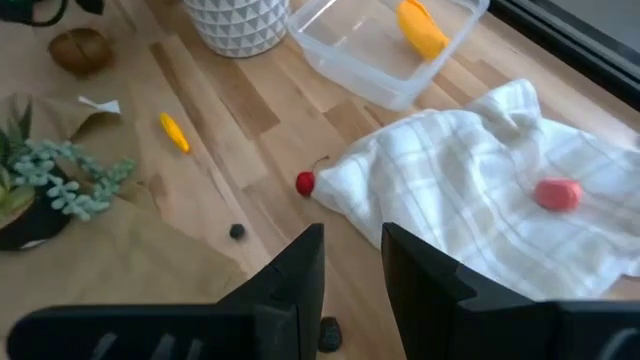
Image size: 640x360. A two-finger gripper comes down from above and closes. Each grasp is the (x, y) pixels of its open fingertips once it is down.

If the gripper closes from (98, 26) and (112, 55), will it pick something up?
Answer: No

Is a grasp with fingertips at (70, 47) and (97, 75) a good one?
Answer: Yes

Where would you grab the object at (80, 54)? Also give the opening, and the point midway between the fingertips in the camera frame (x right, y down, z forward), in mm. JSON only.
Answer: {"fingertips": [[55, 71], [117, 42]], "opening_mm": 83, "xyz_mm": [-315, -163, 423]}

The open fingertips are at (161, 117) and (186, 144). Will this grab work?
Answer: No

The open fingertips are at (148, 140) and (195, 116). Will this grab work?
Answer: Yes

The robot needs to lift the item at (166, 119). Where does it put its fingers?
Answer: [[162, 142], [189, 126]]

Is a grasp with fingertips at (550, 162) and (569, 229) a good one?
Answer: No

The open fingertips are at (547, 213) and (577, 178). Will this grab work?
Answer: Yes

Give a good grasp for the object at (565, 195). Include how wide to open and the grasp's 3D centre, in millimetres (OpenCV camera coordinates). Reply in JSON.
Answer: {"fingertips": [[548, 210], [569, 177]], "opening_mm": 41, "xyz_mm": [198, 11, 273]}

